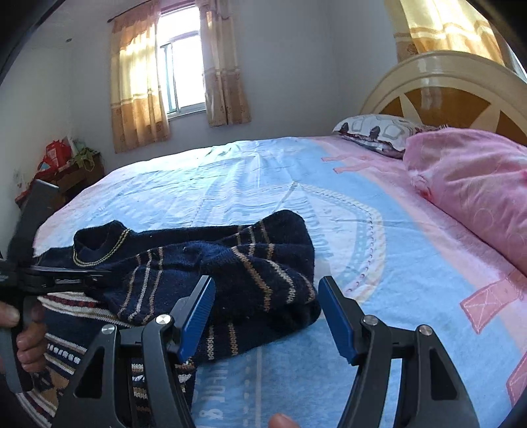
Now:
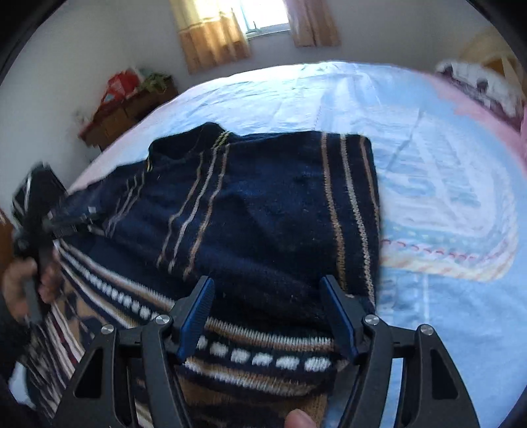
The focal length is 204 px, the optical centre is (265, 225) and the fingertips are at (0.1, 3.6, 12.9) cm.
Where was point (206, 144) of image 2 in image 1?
[113, 238]
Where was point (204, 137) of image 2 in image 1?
[112, 233]
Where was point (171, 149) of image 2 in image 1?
[90, 240]
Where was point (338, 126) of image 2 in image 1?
[213, 216]
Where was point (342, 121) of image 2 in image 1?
[218, 211]
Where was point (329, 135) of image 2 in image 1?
[200, 228]
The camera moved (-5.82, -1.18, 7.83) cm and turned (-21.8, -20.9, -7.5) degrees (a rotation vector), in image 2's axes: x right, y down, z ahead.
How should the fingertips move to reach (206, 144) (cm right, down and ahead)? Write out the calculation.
Same point in image 1: (113, 238)
Lens distortion: too large to triangulate
Depth ≈ 23.7 cm
Right of the camera ≈ -7.6 cm
Down from the camera ≈ -10.4 cm
Offset = (right, down, depth) - fingertips = (-7.6, -10.4, 23.7) - (0.1, 3.6, 12.9) = (-7.7, -14.0, 10.8) cm
Between the fingers? no
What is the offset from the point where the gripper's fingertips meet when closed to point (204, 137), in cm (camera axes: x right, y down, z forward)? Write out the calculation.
Same point in image 1: (112, 233)
Lens distortion: too large to triangulate
Depth ≈ 23.8 cm
Right of the camera ≈ -8.0 cm
Down from the camera ≈ -11.4 cm
Offset = (right, down, depth) - fingertips = (-8.0, -11.4, 23.8) - (0.1, 3.6, 12.9) = (-8.1, -15.0, 10.9) cm
Between the fingers? no
